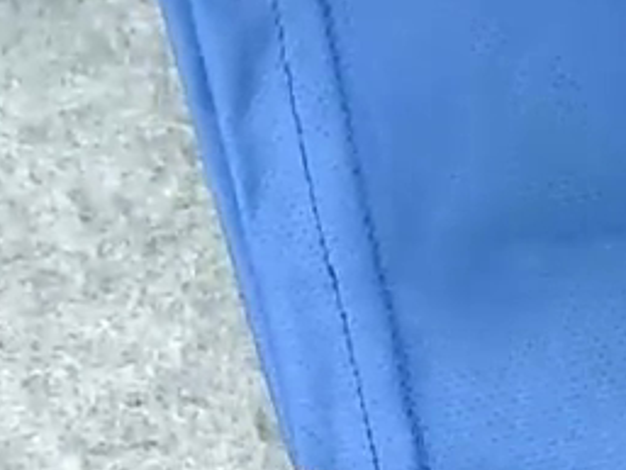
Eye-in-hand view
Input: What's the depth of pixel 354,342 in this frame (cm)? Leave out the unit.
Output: 17.0
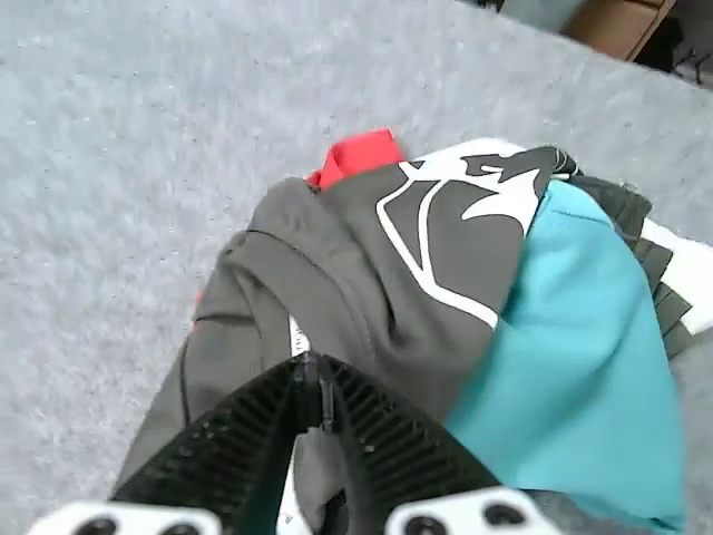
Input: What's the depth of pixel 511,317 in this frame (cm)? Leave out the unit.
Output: 19.2
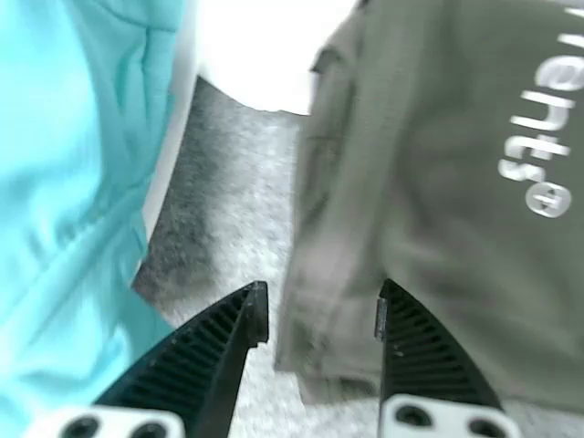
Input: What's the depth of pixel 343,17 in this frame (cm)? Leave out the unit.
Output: 12.5
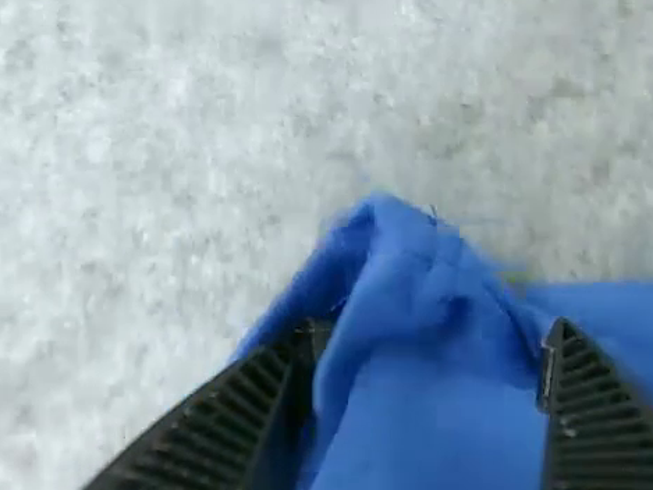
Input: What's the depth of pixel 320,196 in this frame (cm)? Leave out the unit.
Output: 14.1
